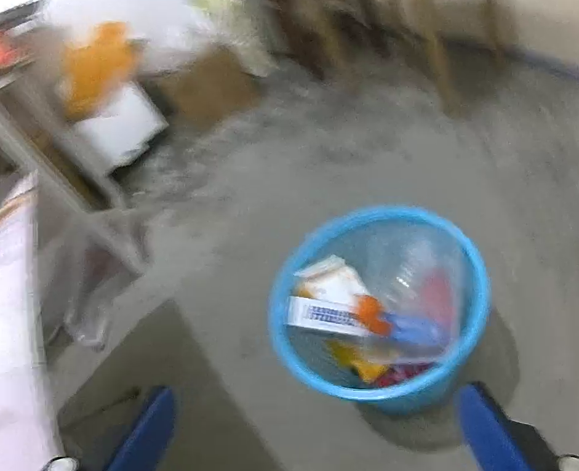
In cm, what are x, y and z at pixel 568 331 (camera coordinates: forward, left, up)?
(44.9, -42.4, -13.2)

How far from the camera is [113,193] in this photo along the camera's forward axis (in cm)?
134.6

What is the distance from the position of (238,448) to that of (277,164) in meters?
0.73

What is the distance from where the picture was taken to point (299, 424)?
21.83 inches

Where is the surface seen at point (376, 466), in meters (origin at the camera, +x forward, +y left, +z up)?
(0.460, -0.122, -0.328)

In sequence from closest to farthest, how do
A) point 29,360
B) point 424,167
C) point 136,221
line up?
point 29,360 → point 424,167 → point 136,221

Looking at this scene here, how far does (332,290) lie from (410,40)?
1.18m

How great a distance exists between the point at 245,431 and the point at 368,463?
0.732ft

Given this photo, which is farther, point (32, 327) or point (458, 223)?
point (458, 223)

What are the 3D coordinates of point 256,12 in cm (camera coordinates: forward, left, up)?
(141.3, 15.6, 95.7)

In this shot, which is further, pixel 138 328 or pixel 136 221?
pixel 136 221

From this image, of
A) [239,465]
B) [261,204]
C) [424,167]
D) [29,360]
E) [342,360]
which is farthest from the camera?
[261,204]

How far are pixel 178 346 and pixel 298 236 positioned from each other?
1.173 feet

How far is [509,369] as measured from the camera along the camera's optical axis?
46.3 cm

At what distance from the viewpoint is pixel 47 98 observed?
154.5 cm

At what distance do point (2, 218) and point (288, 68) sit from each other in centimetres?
131.0

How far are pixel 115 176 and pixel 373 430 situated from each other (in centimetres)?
150.1

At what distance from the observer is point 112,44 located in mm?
1424

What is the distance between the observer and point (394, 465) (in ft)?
1.48

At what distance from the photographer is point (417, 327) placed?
39.6 cm

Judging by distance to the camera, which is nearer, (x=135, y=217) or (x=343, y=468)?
(x=343, y=468)

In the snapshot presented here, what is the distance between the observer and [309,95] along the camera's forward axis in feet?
4.09

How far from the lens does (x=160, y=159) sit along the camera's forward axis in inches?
57.38
